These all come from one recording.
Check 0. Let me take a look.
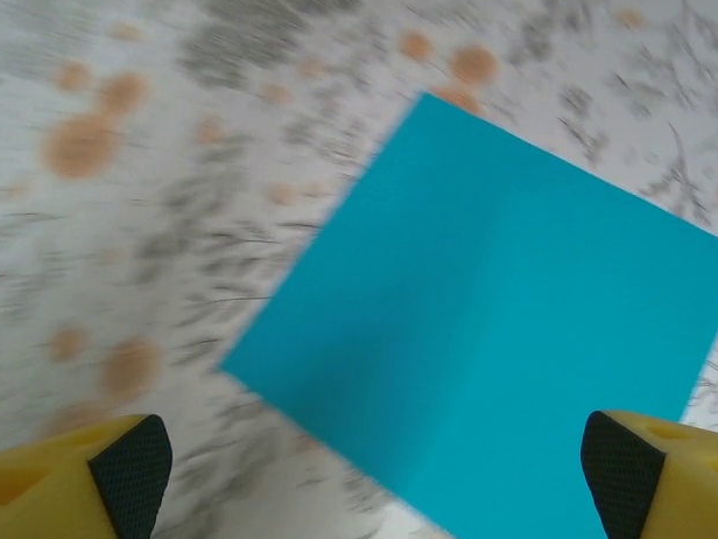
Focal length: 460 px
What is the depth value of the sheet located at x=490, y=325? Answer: In camera coordinates, the sheet located at x=490, y=325 has a depth of 22.4 cm.
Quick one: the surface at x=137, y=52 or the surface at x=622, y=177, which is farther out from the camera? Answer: Between the surface at x=622, y=177 and the surface at x=137, y=52, the greater distance from the camera belongs to the surface at x=137, y=52.
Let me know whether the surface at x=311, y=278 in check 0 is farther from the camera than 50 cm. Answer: no
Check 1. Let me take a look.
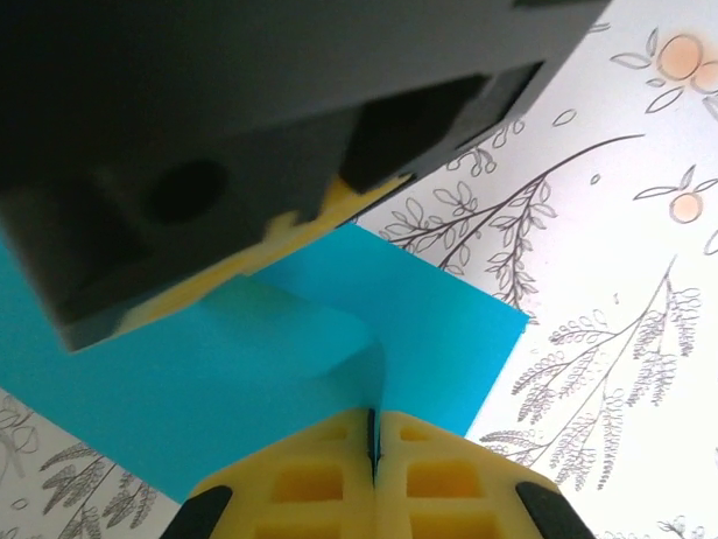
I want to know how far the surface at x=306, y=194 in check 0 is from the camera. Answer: The range from the camera to the surface at x=306, y=194 in check 0 is 25.4 cm.
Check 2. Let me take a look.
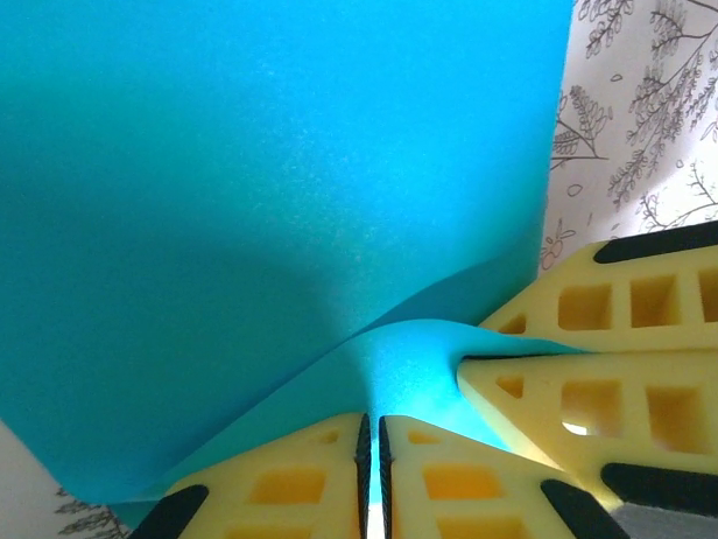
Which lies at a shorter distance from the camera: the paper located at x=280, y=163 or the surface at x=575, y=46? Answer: For the paper located at x=280, y=163 versus the surface at x=575, y=46, closer to the camera is the paper located at x=280, y=163.
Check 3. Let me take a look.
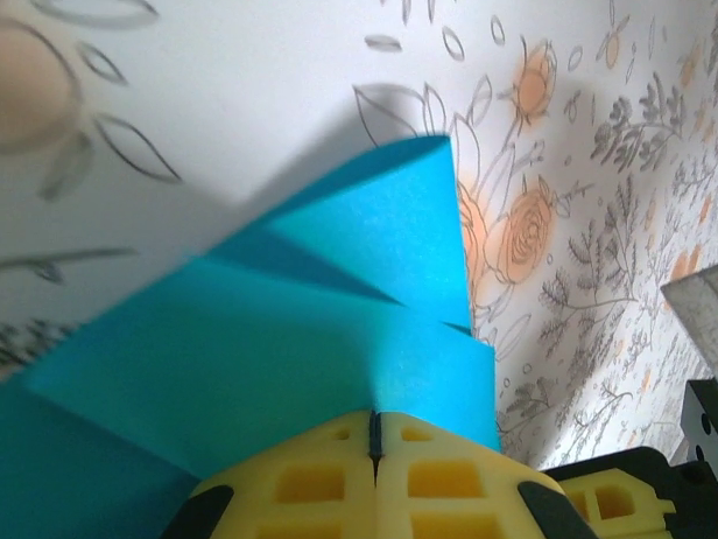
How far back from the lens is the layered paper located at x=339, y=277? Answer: The layered paper located at x=339, y=277 lies at roughly 7.7 cm from the camera.
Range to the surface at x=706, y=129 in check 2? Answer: Measured from the camera, the surface at x=706, y=129 in check 2 is 14.8 cm away.
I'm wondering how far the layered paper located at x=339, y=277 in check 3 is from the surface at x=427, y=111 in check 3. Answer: The 3D distance between the surface at x=427, y=111 in check 3 and the layered paper located at x=339, y=277 in check 3 comes to 3.6 cm.
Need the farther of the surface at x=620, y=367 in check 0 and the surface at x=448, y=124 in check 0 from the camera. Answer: For the surface at x=620, y=367 in check 0 versus the surface at x=448, y=124 in check 0, the deeper object is the surface at x=448, y=124 in check 0.
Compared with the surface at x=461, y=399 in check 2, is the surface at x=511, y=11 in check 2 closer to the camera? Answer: yes
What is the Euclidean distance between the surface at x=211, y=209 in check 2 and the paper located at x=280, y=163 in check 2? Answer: The surface at x=211, y=209 in check 2 and the paper located at x=280, y=163 in check 2 sit about 1.2 cm from each other.
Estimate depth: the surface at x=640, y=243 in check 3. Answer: The surface at x=640, y=243 in check 3 has a depth from the camera of 20.7 cm.
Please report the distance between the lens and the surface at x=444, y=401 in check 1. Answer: The estimated depth of the surface at x=444, y=401 in check 1 from the camera is 12.8 cm.
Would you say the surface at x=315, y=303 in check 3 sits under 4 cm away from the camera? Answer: no
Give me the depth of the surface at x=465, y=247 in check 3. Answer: The distance between the camera and the surface at x=465, y=247 in check 3 comes out to 10.5 cm.
